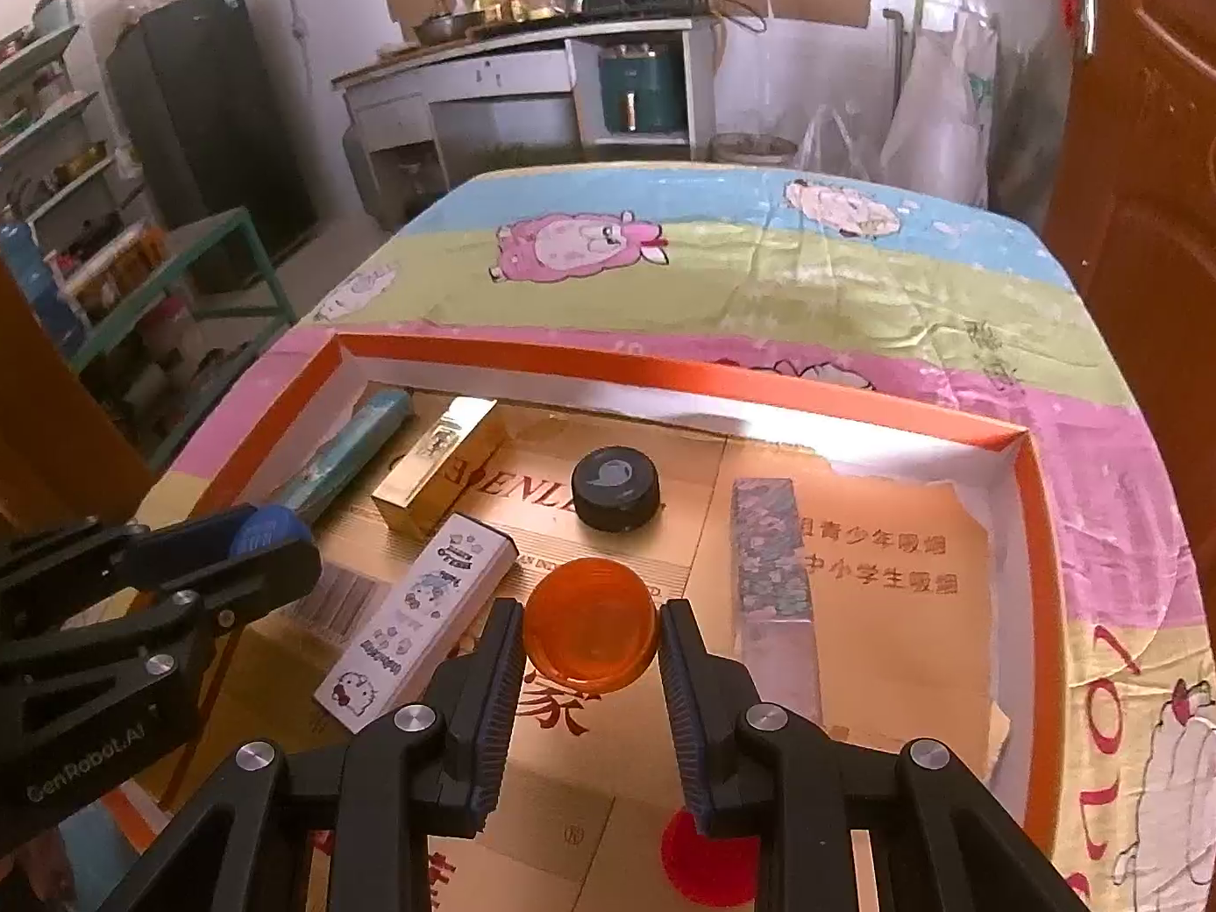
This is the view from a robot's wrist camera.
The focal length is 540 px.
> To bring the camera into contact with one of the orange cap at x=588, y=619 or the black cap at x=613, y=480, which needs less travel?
The orange cap.
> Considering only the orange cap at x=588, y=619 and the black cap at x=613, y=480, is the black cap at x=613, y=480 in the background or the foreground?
The background.
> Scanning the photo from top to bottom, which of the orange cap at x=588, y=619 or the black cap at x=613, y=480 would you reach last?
The orange cap.
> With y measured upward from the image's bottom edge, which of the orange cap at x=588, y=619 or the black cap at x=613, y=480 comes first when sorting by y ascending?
The orange cap.
